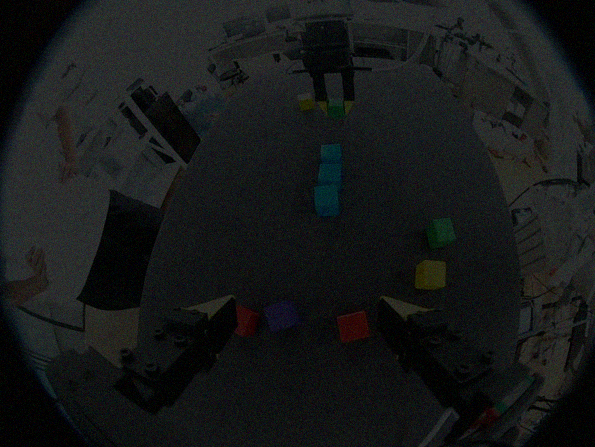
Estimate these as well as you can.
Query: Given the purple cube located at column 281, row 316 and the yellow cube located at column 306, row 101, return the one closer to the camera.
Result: purple cube
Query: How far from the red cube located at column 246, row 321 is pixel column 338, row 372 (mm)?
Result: 125
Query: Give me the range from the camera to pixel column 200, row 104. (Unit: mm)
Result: 1491
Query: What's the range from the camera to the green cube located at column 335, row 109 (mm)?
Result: 318
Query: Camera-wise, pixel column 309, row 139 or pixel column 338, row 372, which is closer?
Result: pixel column 338, row 372
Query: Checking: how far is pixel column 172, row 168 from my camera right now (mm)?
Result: 1400
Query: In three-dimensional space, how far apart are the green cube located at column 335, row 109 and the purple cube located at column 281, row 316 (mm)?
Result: 351
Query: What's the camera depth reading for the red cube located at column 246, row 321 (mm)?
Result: 200
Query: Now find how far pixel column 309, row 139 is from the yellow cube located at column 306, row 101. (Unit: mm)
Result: 110
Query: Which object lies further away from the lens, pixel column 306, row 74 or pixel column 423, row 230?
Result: pixel column 306, row 74
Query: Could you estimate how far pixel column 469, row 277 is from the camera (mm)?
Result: 195
